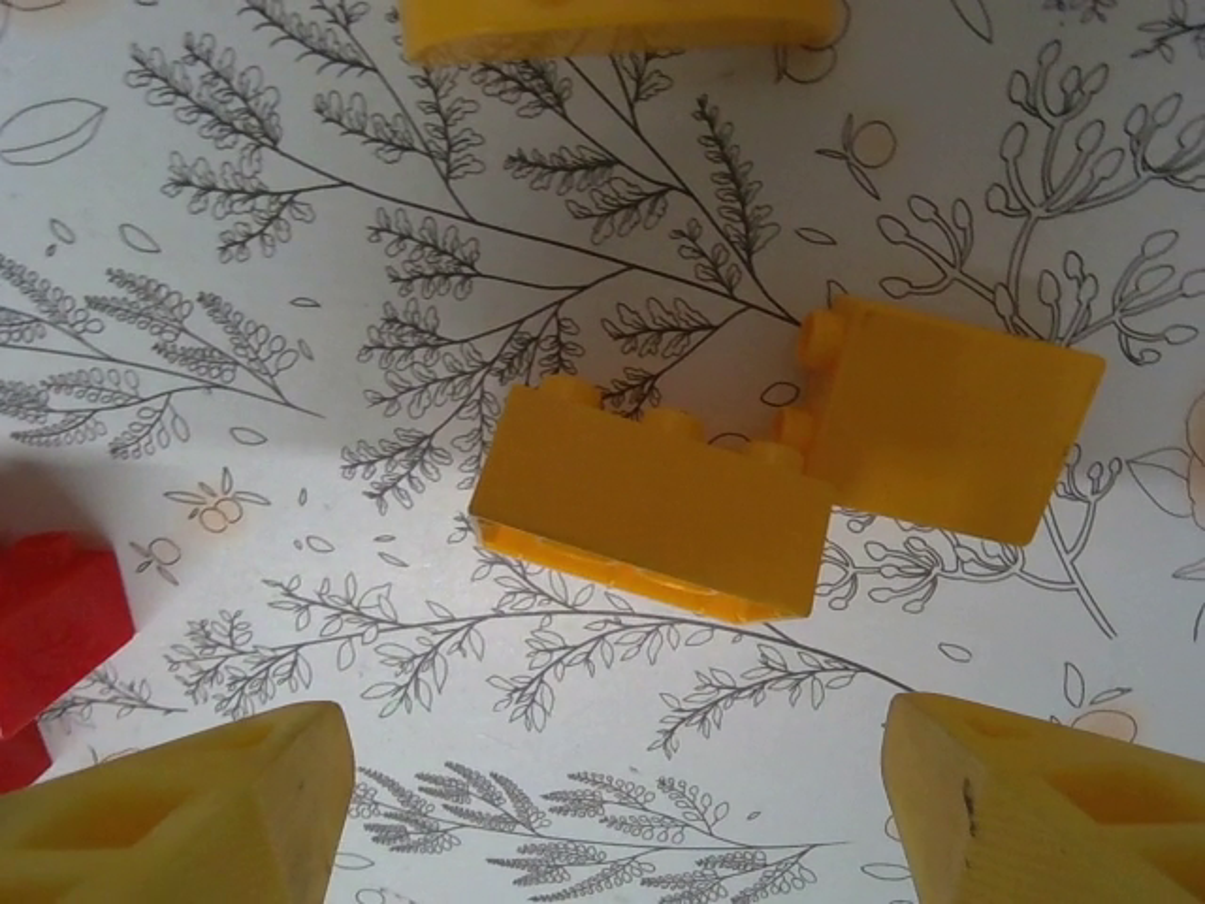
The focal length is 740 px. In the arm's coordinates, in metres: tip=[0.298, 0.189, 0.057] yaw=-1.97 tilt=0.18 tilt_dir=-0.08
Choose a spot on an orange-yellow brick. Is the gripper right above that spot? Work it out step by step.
Orange-yellow brick: pixel (650, 500)
Spot straight below the gripper: (627, 578)
Error right in the picture ≈ 0.005 m
Error up in the picture ≈ 0.027 m
Picture right, in the arm's axes = (cos(yaw), sin(yaw)) = (cos(-1.97), sin(-1.97)) = (-0.389, -0.921)
Picture up, in the arm's axes = (-sin(yaw), cos(yaw)) = (0.921, -0.389)
Move = error right × picture right + error up × picture up = 0.005 × (-0.389, -0.921) + 0.027 × (0.921, -0.389) = (0.023, -0.015) m
Target = tip + move = (0.298, 0.189) + (0.023, -0.015) = (0.321, 0.174) m
Distance to move = √(0.023² + (-0.015)²) = 0.027 m
Lined up (within 0.02 m)? 0.027 ≥ 0.02, so no
